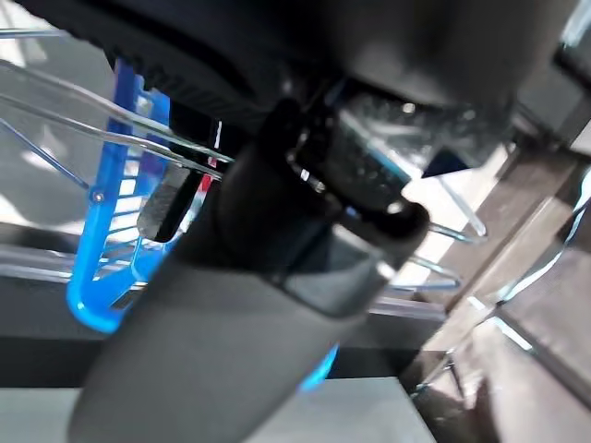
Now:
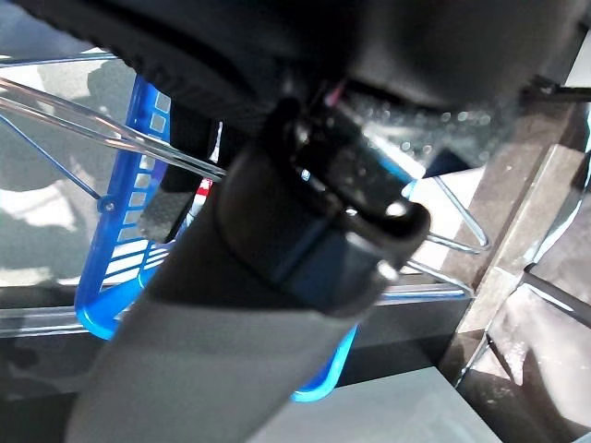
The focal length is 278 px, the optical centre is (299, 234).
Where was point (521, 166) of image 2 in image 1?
[514, 209]
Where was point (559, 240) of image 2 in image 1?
[533, 284]
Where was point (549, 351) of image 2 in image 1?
[503, 383]
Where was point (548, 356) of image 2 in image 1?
[502, 388]
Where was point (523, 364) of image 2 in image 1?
[477, 390]
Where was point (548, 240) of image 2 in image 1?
[523, 281]
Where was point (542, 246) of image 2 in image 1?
[517, 286]
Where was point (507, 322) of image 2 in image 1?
[470, 349]
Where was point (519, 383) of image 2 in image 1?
[469, 407]
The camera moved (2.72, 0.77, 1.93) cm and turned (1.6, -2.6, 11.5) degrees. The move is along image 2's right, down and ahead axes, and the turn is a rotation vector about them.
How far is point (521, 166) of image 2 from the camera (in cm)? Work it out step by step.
In image 1: (514, 209)
Lens distortion: small
Corrected for the turn = (514, 209) rotated by (-1.6, 2.6, -11.5) degrees = (525, 171)
Shift in y = 171 - 166 = 5 px, too small to triangulate
Depth by eye ≈ 74.2 cm
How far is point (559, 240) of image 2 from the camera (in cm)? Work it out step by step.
In image 1: (533, 284)
Lens distortion: small
Corrected for the turn = (533, 284) rotated by (-1.6, 2.6, -11.5) degrees = (563, 243)
Shift in x = 563 - 559 = 4 px, too small to triangulate
Depth by eye ≈ 82.5 cm
